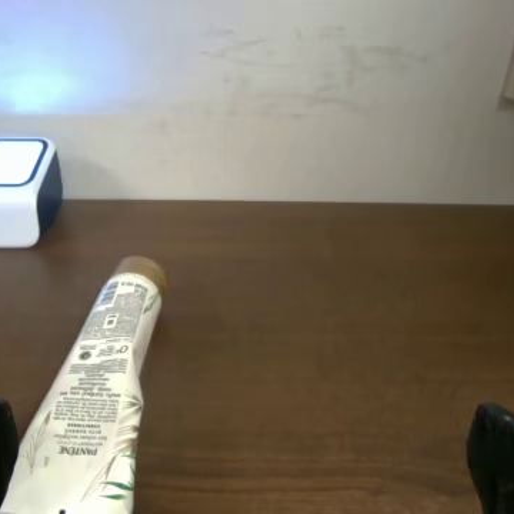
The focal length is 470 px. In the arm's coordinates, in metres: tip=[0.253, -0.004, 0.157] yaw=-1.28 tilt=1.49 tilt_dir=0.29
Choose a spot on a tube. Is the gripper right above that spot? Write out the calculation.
Tube: pixel (74, 470)
Going straight down, the gripper lands: below the picture
Gap right in the picture ≈ -0.086 m
Gap up in the picture ≈ 0.089 m
Picture right, in the arm's axes = (cos(yaw), sin(yaw)) = (cos(-1.28), sin(-1.28)) = (0.287, -0.958)
Picture up, in the arm's axes = (-sin(yaw), cos(yaw)) = (0.958, 0.287)
Move = gap right × picture right + gap up × picture up = -0.086 × (0.287, -0.958) + 0.089 × (0.958, 0.287) = (0.061, 0.108) m
Target = tip + move = (0.253, -0.004) + (0.061, 0.108) = (0.314, 0.104) m
Length of the move = √(0.061² + 0.108²) = 0.124 m
Lined up (within 0.02 m)? 0.124 ≥ 0.02, so no
